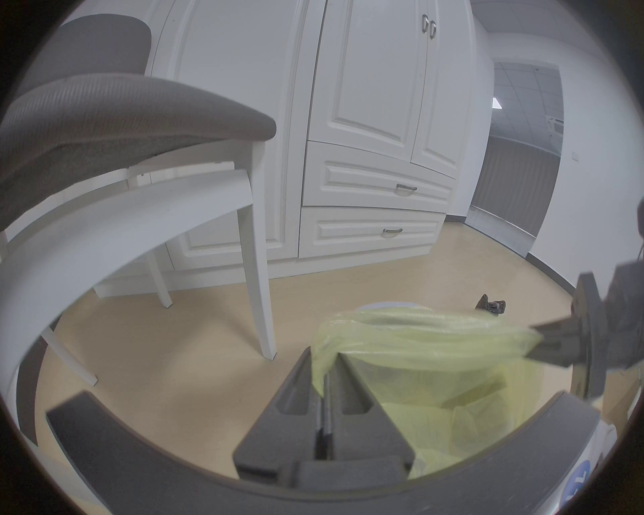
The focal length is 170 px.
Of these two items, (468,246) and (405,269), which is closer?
(405,269)

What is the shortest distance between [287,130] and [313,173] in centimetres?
13.3

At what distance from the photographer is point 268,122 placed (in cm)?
12.9

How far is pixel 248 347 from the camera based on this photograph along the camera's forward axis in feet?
1.22

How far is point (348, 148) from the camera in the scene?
44.7cm

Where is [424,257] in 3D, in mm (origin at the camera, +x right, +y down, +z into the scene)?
(583, -4, 901)

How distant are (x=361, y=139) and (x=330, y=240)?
1.121ft

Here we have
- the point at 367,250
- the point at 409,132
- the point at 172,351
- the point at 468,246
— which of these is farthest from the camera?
the point at 468,246

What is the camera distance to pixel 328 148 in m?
0.43

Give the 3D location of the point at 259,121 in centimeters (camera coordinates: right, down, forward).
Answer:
(-5.2, -11.4, 11.7)

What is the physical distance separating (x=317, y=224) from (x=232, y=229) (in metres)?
0.26

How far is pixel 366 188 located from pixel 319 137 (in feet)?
0.73

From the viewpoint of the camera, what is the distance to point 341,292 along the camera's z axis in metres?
0.59

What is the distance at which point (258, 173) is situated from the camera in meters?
0.17

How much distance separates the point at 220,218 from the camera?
0.42 metres

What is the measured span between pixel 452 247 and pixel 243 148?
4.665 ft

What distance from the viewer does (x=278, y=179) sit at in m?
0.43

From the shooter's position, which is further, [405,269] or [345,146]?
[405,269]

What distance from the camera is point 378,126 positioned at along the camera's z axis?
0.44 metres

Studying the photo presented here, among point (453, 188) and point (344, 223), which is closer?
point (344, 223)

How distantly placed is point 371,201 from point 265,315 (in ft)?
1.62

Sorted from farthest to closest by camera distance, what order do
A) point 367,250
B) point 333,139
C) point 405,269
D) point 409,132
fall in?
1. point 405,269
2. point 367,250
3. point 409,132
4. point 333,139

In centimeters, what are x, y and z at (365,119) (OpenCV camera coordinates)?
(12.9, -40.5, 41.7)
